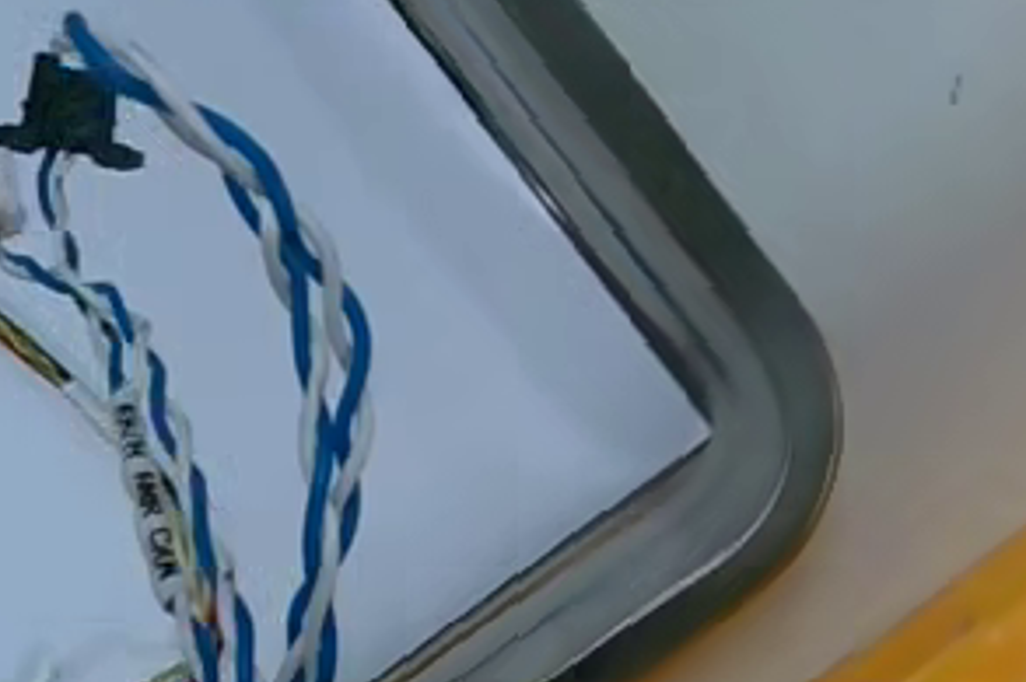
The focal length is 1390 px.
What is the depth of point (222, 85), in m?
0.288
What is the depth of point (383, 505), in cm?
29.5
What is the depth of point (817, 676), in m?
0.296
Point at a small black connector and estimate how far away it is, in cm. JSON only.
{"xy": [54, 117], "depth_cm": 28.8}
